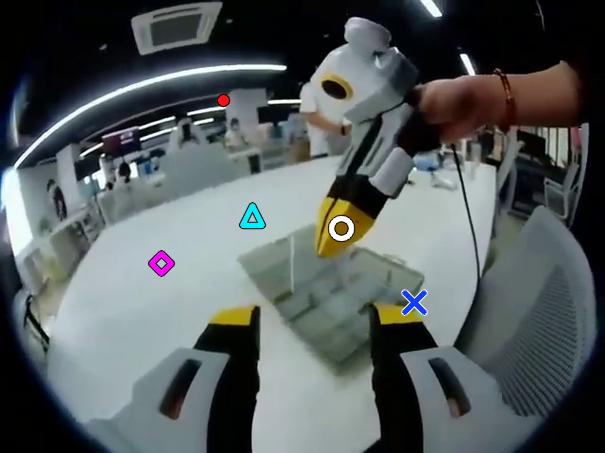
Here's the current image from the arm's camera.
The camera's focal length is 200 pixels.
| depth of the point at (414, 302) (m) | 0.24 |
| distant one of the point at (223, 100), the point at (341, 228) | point at (223, 100) |
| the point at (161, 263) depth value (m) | 0.39 |
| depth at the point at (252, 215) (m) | 0.59 |
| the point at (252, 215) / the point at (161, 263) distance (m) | 0.31 |
